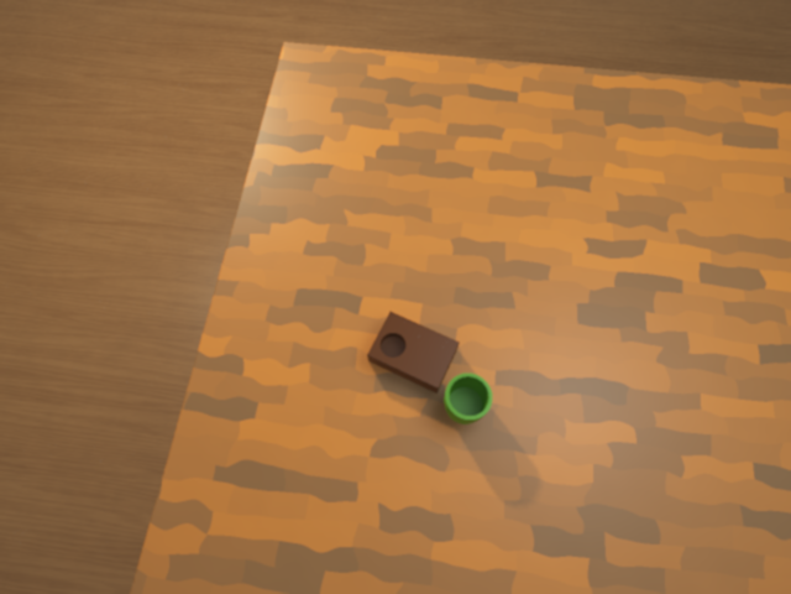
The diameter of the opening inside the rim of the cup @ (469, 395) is 4.2 centimetres.
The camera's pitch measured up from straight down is 23°.
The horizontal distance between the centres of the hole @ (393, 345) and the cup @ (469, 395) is 10.1 centimetres.
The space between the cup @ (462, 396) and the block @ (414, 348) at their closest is 0.9 centimetres.
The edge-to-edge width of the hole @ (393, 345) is 2.9 centimetres.
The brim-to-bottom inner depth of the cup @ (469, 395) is 3.8 centimetres.
